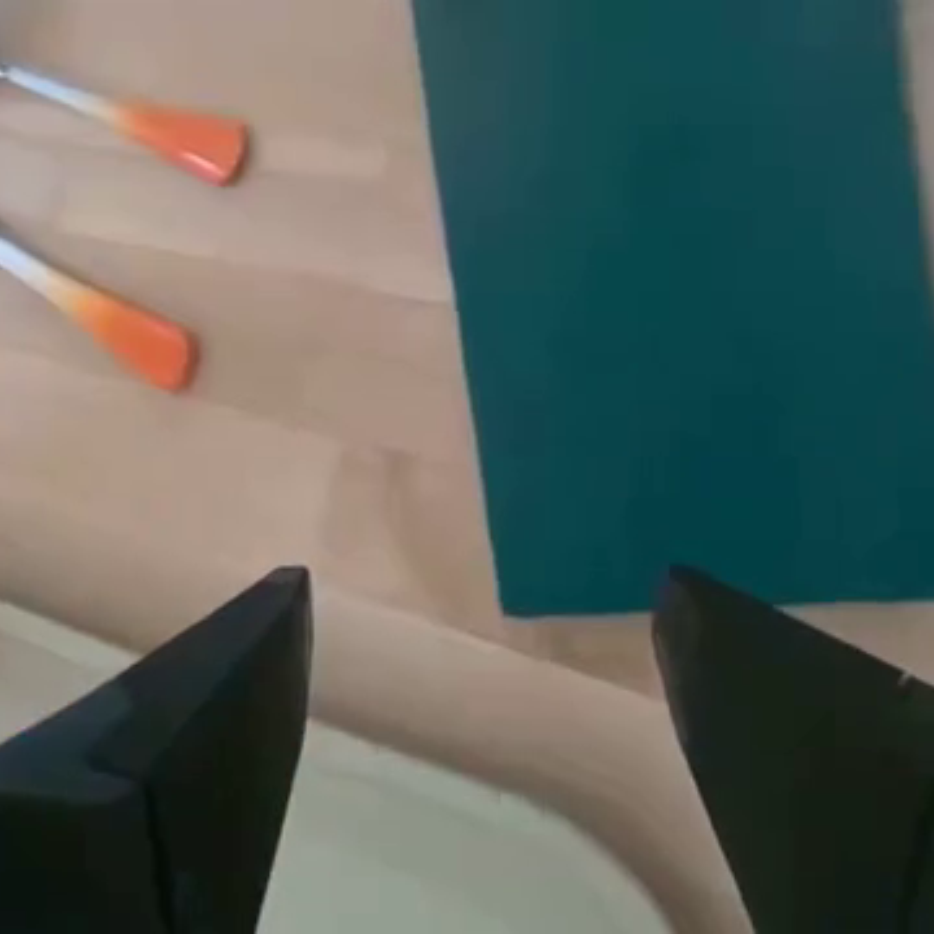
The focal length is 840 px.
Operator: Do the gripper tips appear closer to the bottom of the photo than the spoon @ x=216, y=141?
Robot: Yes.
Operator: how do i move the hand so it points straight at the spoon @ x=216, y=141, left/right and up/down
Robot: Translate 8.0 cm to the left and 5.7 cm up.
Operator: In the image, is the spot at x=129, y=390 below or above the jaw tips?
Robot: In the image, the spot at x=129, y=390 is above the jaw tips.
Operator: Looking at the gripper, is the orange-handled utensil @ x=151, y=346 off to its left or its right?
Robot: Should be left.
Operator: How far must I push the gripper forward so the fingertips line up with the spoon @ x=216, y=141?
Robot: 21.3 cm from the fingertips.
